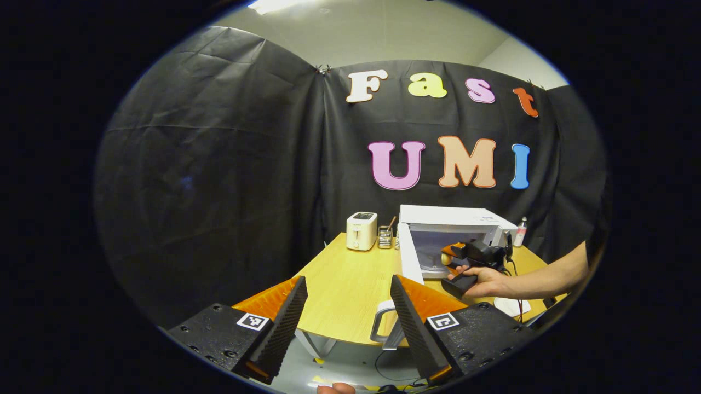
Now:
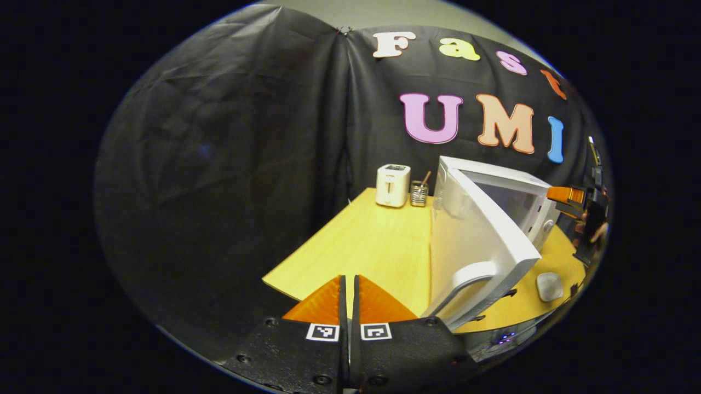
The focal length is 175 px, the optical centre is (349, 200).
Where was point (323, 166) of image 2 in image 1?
[299, 214]
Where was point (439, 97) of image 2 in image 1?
[403, 144]
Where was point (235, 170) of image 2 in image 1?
[224, 221]
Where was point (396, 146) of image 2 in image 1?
[365, 194]
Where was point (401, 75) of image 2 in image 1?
[370, 122]
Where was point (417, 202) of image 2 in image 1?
[384, 244]
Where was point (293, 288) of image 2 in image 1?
hidden
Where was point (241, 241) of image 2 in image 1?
[231, 280]
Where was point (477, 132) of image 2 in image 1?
[438, 175]
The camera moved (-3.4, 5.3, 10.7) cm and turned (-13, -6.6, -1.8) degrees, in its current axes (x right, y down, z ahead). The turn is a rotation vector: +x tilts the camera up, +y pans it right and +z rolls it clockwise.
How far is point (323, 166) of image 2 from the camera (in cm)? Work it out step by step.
Match in image 1: (299, 214)
Lens distortion: small
Without the rotation = (299, 214) rotated by (13, 6.6, 1.8) degrees = (320, 173)
Parallax in y = 173 - 166 = 7 px, too small to triangulate
Estimated depth ≈ 80.3 cm
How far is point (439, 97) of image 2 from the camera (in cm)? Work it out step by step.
Match in image 1: (403, 144)
Lens distortion: too large to triangulate
Estimated depth ≈ 62.6 cm
